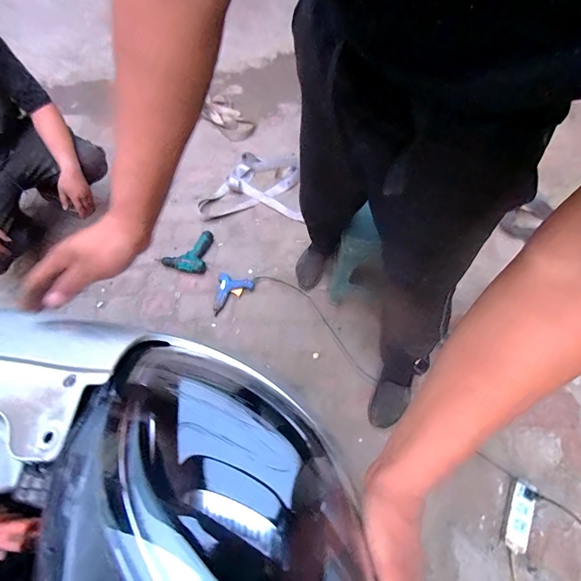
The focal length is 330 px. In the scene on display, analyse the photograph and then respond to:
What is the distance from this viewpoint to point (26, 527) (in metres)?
0.307

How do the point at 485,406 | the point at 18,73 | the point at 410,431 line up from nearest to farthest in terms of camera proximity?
the point at 485,406, the point at 410,431, the point at 18,73

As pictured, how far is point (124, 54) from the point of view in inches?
12.28

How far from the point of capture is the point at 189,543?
0.825 feet

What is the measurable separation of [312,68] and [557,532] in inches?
51.55

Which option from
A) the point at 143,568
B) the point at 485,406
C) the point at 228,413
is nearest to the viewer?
the point at 143,568

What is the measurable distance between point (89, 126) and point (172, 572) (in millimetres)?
2195

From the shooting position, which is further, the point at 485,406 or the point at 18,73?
the point at 18,73

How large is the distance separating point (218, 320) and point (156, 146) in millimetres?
913

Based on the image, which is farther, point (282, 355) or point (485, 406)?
point (282, 355)

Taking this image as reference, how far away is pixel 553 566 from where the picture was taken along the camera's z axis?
3.008ft

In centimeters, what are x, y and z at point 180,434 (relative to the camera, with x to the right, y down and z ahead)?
(-11.7, 15.4, 34.7)

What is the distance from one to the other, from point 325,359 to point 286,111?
4.661ft

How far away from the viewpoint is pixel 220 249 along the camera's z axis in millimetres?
1383

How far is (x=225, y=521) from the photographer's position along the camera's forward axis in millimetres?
309

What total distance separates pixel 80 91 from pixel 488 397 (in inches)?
97.60

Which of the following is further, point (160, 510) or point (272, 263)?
point (272, 263)

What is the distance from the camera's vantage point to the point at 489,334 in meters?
0.308

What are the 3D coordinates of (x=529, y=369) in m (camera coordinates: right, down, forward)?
(0.199, 0.066, 0.284)

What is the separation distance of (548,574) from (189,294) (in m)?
1.363

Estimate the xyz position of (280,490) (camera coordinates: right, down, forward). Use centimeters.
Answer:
(-1.1, 19.8, 32.6)

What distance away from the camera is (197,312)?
1.250 meters

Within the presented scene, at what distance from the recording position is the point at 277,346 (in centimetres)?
119.0
